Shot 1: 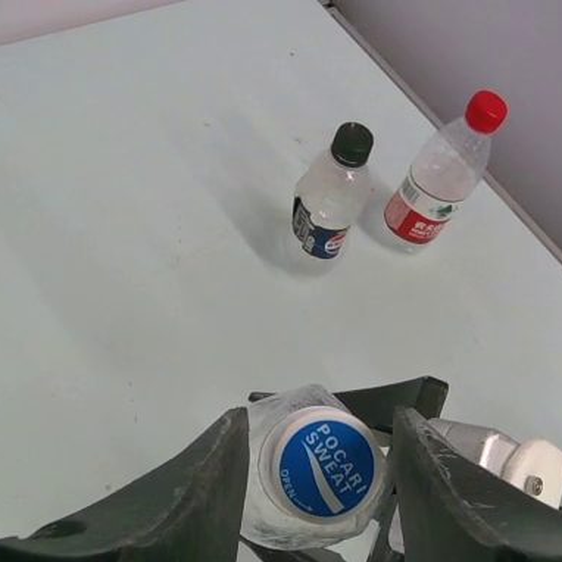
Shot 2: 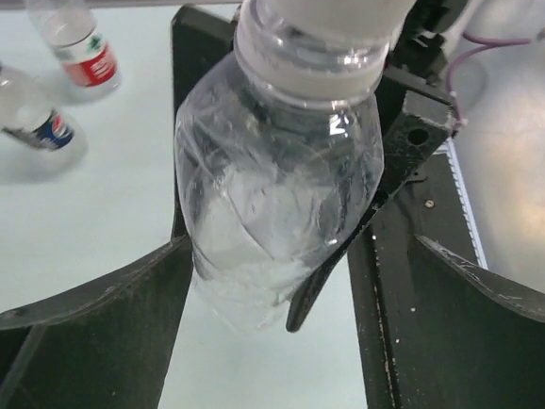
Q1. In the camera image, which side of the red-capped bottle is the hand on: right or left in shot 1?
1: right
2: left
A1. 2

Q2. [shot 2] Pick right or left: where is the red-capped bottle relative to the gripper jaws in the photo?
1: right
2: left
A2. 2

